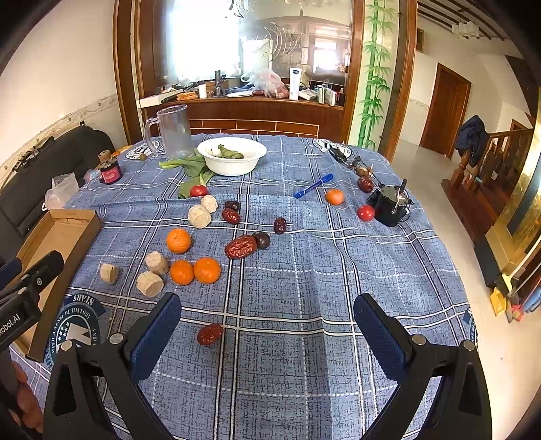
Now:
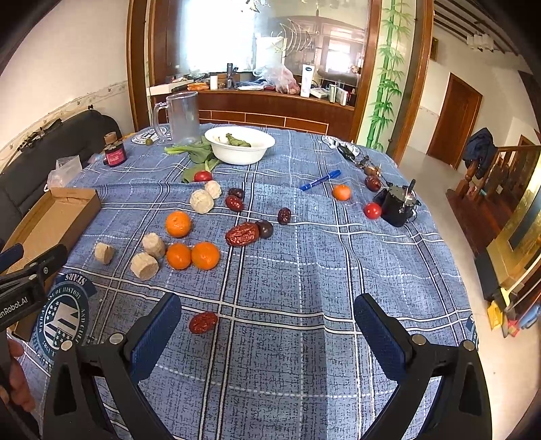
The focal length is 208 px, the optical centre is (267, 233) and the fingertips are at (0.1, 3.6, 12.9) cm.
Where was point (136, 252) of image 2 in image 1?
[140, 270]
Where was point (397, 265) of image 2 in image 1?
[392, 265]
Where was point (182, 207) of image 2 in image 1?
[180, 223]
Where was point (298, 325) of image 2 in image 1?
[298, 330]
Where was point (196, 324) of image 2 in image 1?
[204, 336]
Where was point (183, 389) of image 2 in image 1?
[196, 396]
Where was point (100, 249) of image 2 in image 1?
[106, 270]
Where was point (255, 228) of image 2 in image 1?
[252, 240]
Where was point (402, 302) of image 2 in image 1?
[398, 301]
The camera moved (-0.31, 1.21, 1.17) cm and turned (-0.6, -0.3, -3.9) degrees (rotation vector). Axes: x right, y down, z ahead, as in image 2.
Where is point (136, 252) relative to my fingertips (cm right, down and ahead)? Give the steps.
Match in image 1: (140, 270)
Lens distortion: too large to triangulate
Depth ≈ 24.5 cm
Right of the camera ≈ -18.1 cm
Down from the camera ≈ 2.6 cm
From the fingertips = (right, down, depth) - fingertips = (-18.1, 2.6, 24.5) - (0.1, 3.6, 12.9) = (-18.2, -1.0, 11.6) cm
Between the fingers? no
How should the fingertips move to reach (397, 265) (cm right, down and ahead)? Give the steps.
Match in image 1: (392, 265)
Lens distortion: too large to triangulate
Depth ≈ 25.1 cm
Right of the camera ≈ 18.4 cm
Down from the camera ≈ 4.5 cm
From the fingertips = (right, down, depth) - fingertips = (18.4, 4.5, 25.1) - (0.1, 3.6, 12.9) = (18.3, 0.9, 12.2) cm
Between the fingers? no
